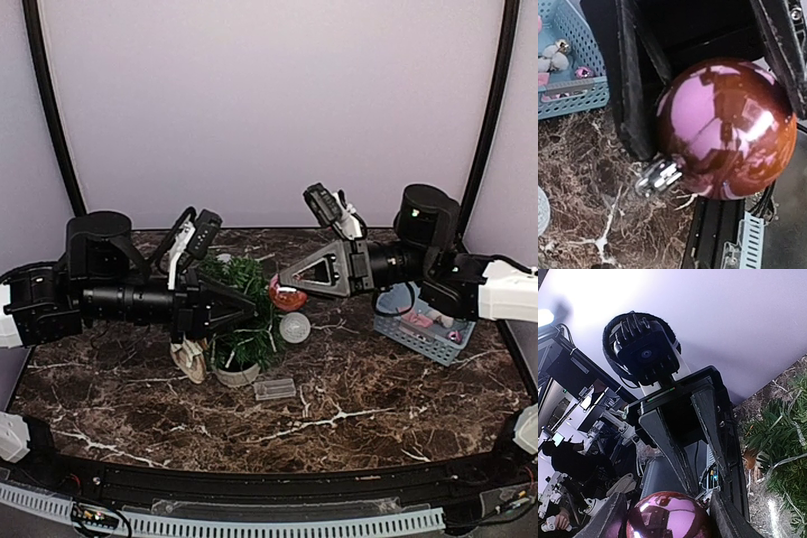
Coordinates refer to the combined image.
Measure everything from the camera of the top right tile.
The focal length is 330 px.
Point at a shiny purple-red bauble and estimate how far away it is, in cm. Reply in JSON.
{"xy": [726, 129], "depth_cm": 8.9}
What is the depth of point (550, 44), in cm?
65.5
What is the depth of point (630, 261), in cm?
38.8
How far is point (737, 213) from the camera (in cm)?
50.2
